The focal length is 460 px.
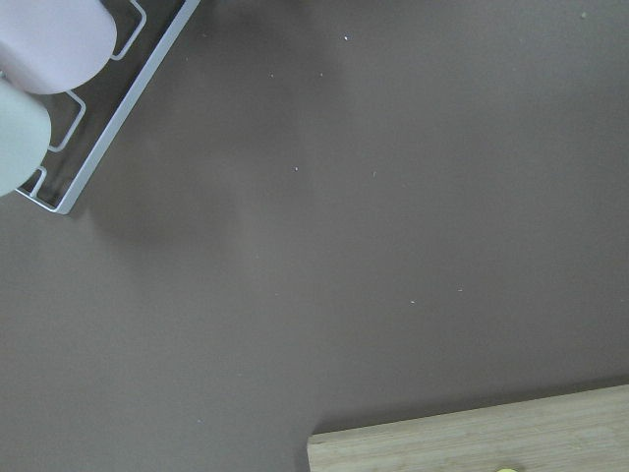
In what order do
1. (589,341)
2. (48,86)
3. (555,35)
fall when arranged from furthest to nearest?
1. (555,35)
2. (589,341)
3. (48,86)

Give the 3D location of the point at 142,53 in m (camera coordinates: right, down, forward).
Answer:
(-0.140, -0.149, 0.369)

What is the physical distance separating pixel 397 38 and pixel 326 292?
0.20m

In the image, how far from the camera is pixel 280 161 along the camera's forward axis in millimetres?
355

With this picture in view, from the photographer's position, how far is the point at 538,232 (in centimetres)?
33.5

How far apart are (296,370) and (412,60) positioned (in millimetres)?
253

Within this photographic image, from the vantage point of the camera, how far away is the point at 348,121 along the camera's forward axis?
1.161 ft

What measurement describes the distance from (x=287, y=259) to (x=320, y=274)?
2.8 cm

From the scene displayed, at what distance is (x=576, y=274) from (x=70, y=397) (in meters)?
0.39

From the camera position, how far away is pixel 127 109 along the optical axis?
0.36 metres

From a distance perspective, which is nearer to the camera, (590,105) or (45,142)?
(45,142)

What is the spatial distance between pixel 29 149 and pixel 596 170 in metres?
0.38

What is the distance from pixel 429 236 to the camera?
1.120ft

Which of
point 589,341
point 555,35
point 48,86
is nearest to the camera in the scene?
point 48,86

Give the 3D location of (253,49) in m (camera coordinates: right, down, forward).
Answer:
(-0.049, -0.151, 0.365)

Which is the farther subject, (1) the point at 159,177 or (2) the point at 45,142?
(1) the point at 159,177

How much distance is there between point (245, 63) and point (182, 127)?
7.2cm

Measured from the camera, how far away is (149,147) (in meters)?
0.36

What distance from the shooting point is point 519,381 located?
1.071ft

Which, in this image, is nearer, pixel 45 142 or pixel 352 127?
pixel 45 142

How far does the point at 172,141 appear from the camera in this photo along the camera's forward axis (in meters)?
0.36

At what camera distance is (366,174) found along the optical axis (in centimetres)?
34.9

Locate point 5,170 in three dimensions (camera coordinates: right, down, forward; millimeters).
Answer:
(-180, -40, 265)
